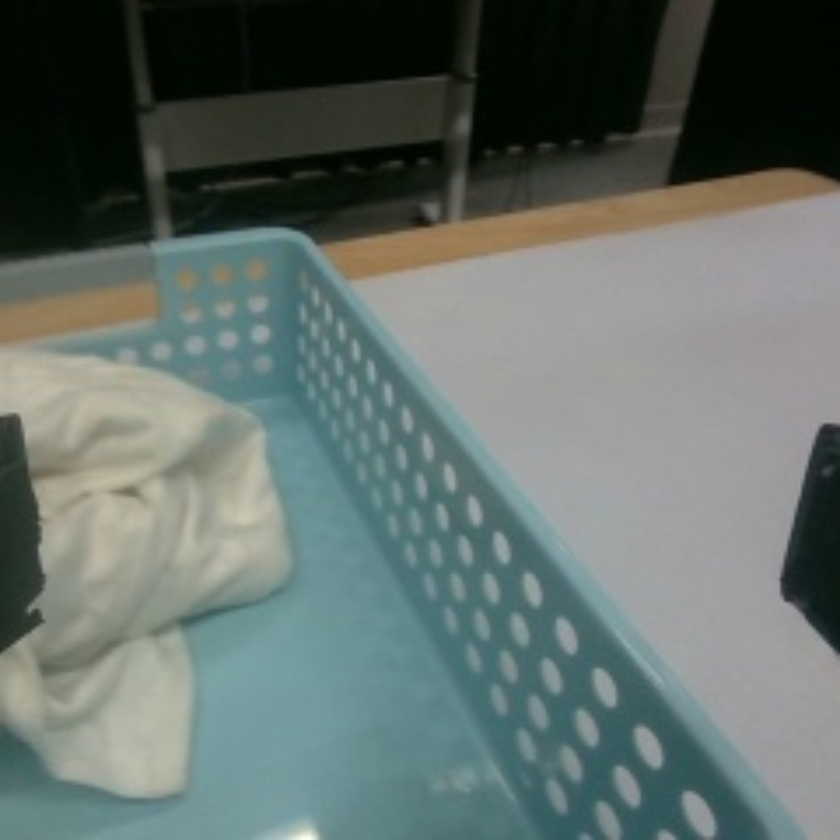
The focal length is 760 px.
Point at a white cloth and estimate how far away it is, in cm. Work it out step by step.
Location: (166, 551)
Edges: (52, 354), (134, 795)
Size in the image = sqrt((134 - 52)^2 + (795 - 354)^2) = 449 px
True size: about 15.0 cm
Distance from the camera = focal length * true size / size in the image = 760 * 15.0 / 449 = 25.4 cm
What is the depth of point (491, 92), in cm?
231.7
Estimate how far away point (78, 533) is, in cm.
22.6
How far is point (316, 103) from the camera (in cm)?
176.4
